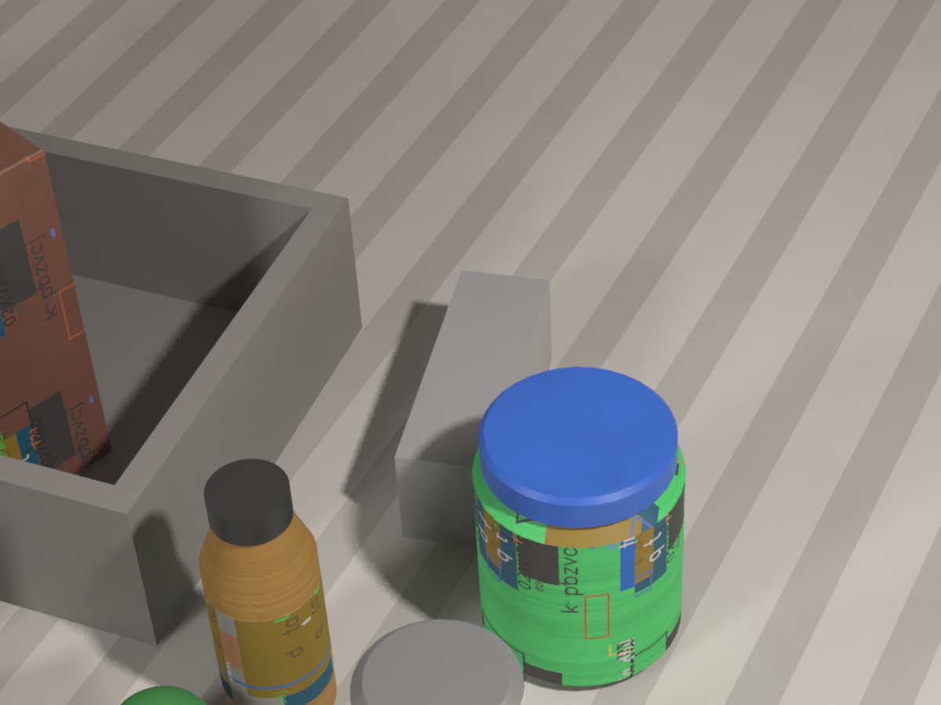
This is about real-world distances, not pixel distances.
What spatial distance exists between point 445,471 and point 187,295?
0.663ft

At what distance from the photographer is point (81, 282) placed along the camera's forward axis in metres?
0.995

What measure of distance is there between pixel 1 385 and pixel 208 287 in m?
0.150

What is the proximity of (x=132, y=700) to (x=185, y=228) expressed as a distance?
26.3 cm

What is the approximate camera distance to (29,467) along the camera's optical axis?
801 millimetres

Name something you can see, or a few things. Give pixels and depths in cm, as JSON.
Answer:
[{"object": "block", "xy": [457, 395], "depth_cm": 86.1}, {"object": "bottle", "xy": [264, 591], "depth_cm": 74.1}]

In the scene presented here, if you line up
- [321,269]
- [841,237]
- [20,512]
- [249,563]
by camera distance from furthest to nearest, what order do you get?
[841,237]
[321,269]
[20,512]
[249,563]

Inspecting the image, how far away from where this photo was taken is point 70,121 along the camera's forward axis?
109.8 centimetres

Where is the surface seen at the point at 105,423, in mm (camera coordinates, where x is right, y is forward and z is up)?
(-155, 896, -30)

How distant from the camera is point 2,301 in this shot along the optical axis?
82.1 cm

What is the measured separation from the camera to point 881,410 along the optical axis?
90.9 cm

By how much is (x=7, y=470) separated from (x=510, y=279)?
0.777ft

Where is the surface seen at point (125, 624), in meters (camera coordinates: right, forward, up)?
(-0.135, 0.828, -0.107)

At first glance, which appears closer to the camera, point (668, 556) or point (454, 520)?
point (668, 556)

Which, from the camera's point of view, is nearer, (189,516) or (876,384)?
(189,516)

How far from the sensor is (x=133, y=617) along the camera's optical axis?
0.823 meters

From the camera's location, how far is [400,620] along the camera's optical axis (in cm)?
83.4

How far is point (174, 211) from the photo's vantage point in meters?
0.945
